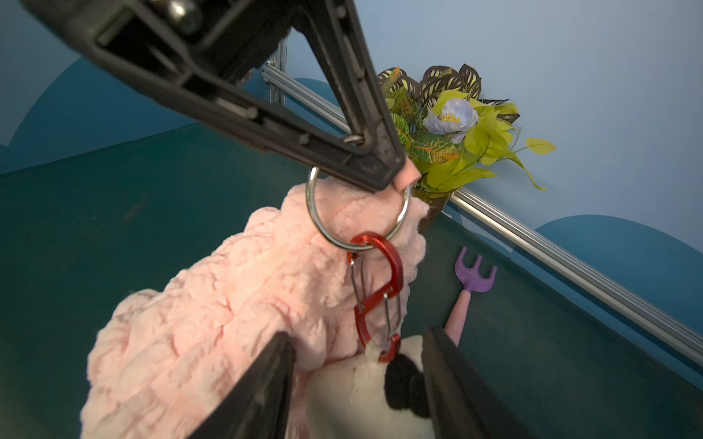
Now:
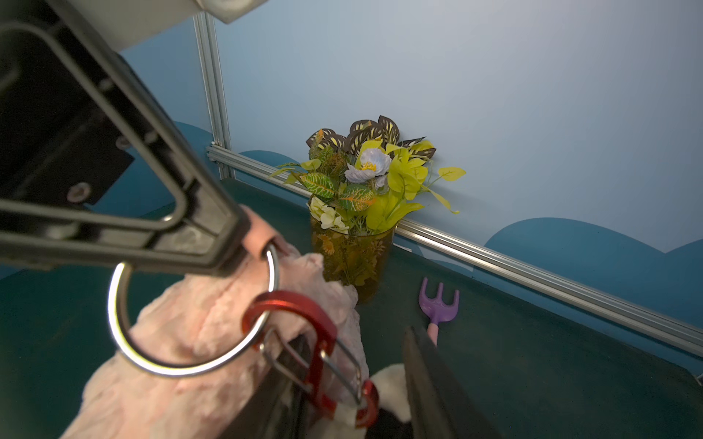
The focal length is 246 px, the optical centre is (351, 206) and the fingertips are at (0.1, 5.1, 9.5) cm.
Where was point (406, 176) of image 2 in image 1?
[497, 138]
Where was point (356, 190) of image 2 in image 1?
[436, 141]
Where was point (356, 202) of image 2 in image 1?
[434, 154]
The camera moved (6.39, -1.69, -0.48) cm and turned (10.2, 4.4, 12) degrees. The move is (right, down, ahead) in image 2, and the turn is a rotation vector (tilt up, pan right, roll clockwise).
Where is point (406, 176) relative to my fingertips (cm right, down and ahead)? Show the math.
Same point in image 1: (497, 138)
Lens distortion: small
With the camera's turn undone = (497, 138) rotated by (-10.2, -4.4, -12) degrees = (456, 160)
Disparity in x = 456 − 406 = 50 px
Pixels from centre = 456 − 351 = 105 px
Depth = (focal length × move right − pixels from centre × move ahead) / disparity = (246 × 6.39 − 105 × (-0.48)) / 50 = (1571.94 − (-50.4)) / 50 = 1622.34 / 50 = 32.4 cm
Right of the camera ≈ 7.2 cm
Down from the camera ≈ -3.7 cm
From the fingertips = (right, down, depth) − fingertips = (7.2, -3.7, 32.4) − (0.1, 5.1, 9.5) = (7.1, -8.8, 22.9) cm
Is that point where the fingertips would close? no
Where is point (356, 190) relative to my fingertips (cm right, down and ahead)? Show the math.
Same point in image 1: (436, 141)
Lens distortion: small
With the camera's turn undone = (436, 141) rotated by (-10.2, -4.4, -12) degrees = (403, 174)
Disparity in x = 403 − 356 = 47 px
Pixels from centre = 403 − 351 = 52 px
Depth = (focal length × move right − pixels from centre × move ahead) / disparity = (246 × 6.39 − 52 × (-0.48)) / 47 = (1571.94 − (-24.96)) / 47 = 1596.9 / 47 = 34.0 cm
Right of the camera = (x − centre x) × depth / focal length = (356 − 351) × 34.0 / 246 = 0.7 cm
Down from the camera = (y − centre y) × depth / focal length = (190 − 206) × 34.0 / 246 = -2.2 cm
From the fingertips = (right, down, depth) − fingertips = (0.7, -2.2, 34.0) − (0.1, 5.1, 9.5) = (0.6, -7.3, 24.5) cm
Is that point where the fingertips would close? no
